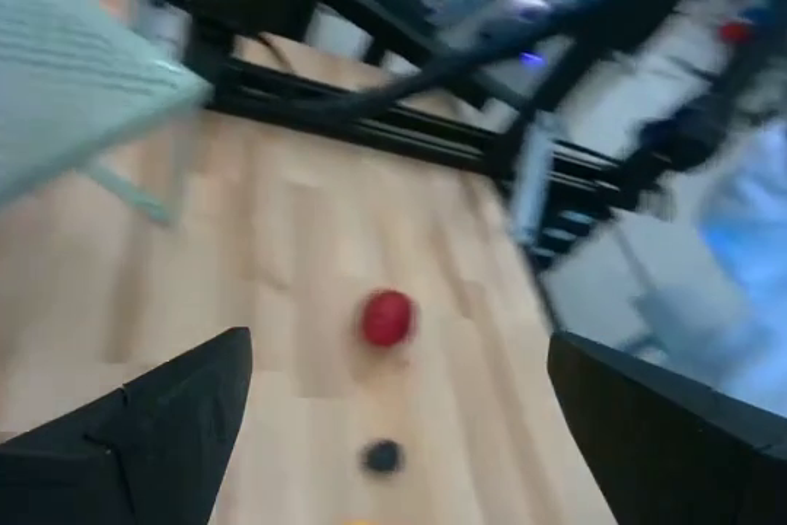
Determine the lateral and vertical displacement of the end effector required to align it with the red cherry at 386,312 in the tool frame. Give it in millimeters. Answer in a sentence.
The in-plane displacement from the gripper axis to the red cherry at 386,312 amounts to 10 millimeters right and 101 millimeters down.
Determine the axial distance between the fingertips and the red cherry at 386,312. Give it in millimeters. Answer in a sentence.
The approach-axis offset between the TCP and the red cherry at 386,312 is 232 millimeters.
